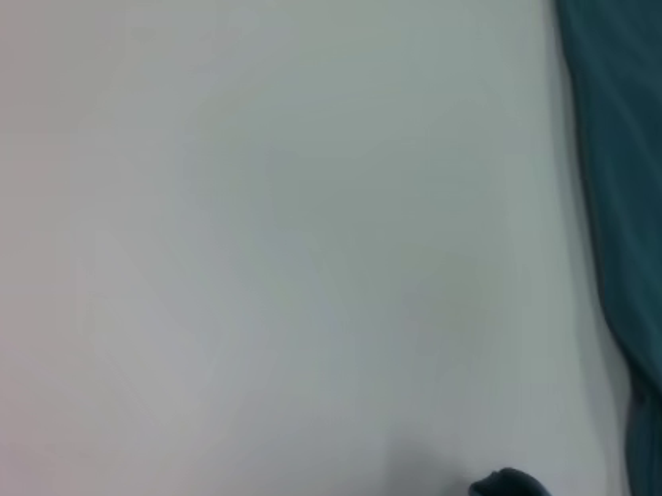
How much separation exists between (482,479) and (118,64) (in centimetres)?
14.6

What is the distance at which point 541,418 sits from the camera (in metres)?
0.28

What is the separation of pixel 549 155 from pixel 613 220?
3.3 centimetres

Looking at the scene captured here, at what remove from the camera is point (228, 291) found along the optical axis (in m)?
0.24

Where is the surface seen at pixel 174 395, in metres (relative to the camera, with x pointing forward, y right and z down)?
(0.220, -0.035, 0.033)

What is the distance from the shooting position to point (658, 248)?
1.162ft

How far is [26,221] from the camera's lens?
8.63 inches

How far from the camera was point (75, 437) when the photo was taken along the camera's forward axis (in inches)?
8.01

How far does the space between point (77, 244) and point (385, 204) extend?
99 millimetres

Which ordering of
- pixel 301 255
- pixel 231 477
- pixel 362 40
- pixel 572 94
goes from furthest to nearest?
pixel 572 94, pixel 362 40, pixel 301 255, pixel 231 477

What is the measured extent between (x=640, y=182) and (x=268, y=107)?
16.8cm

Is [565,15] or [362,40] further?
[565,15]

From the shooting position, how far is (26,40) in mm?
242

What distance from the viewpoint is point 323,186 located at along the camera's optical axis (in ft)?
0.91

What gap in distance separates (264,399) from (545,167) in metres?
0.16

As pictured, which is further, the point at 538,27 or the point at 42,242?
the point at 538,27

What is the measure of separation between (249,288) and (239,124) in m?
0.05

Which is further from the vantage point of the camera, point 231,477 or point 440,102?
point 440,102

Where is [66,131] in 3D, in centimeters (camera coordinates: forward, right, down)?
(23.6, -6.3, -2.8)

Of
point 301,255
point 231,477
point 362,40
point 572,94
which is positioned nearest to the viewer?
point 231,477

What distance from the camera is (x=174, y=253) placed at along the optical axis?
0.779 feet

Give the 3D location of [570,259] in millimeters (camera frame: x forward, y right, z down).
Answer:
(330, 82, 4)

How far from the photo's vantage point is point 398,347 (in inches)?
10.44
